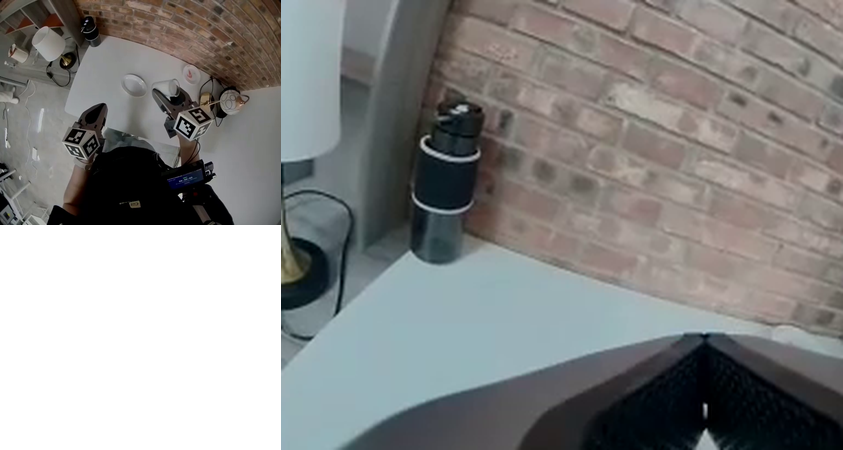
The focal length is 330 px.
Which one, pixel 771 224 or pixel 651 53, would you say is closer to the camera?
pixel 651 53

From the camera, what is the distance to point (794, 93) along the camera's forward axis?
427 millimetres

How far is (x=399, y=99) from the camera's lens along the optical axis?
52.3cm

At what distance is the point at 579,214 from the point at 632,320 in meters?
0.208

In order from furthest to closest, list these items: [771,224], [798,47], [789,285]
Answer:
[789,285] > [771,224] > [798,47]

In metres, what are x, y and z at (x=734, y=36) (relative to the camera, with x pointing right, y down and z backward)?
(0.254, -0.304, -0.419)

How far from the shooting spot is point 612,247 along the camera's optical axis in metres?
0.625

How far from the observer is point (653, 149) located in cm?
53.0

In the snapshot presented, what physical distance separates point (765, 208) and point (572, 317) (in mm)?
392

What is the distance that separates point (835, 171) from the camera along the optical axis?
0.459m

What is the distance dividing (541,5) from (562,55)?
0.289 feet

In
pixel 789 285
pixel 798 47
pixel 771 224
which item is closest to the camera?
pixel 798 47

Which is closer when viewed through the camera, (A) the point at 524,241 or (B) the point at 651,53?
(B) the point at 651,53

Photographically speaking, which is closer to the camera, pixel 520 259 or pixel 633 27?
pixel 633 27

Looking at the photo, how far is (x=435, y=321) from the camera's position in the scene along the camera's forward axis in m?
0.483

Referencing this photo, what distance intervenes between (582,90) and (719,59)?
0.231 meters

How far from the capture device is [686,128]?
500mm

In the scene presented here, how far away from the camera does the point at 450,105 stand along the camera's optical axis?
1.586 ft

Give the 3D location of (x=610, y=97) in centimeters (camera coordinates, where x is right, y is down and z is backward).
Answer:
(6.9, -20.6, -51.3)

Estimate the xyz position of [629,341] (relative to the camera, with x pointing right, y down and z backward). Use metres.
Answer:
(0.101, 0.193, -0.533)

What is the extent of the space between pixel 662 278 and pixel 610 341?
0.580ft

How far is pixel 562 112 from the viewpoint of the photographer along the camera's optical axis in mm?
543

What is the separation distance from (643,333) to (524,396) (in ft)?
1.691
